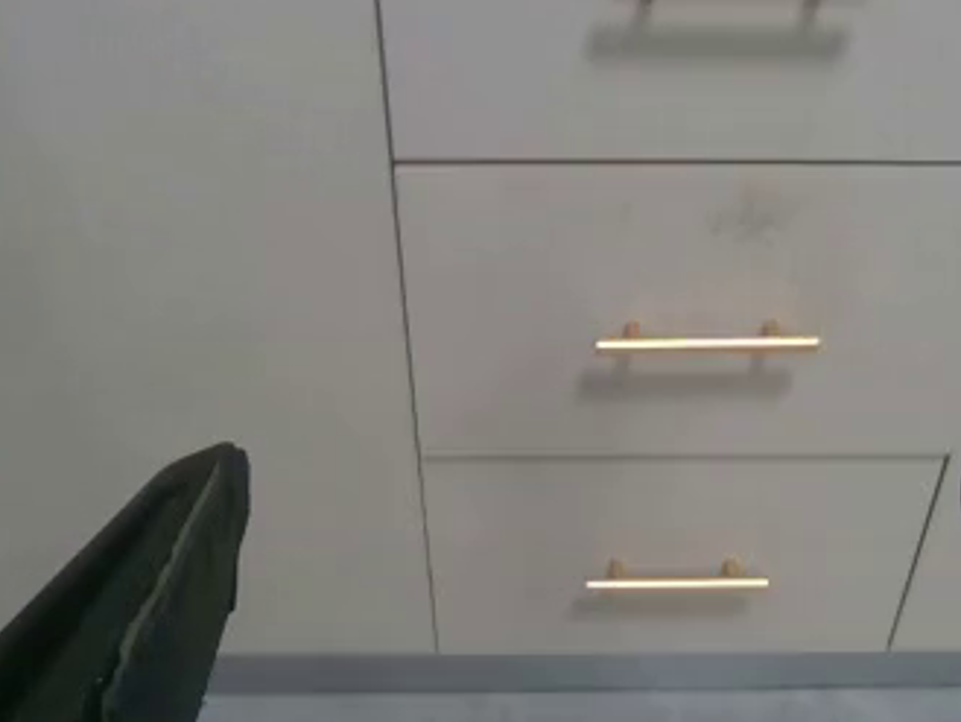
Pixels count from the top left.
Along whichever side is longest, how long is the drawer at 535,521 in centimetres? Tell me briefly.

It's 37.9 cm long.

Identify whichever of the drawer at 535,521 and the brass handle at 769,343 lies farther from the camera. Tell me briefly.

The drawer lies farther out.

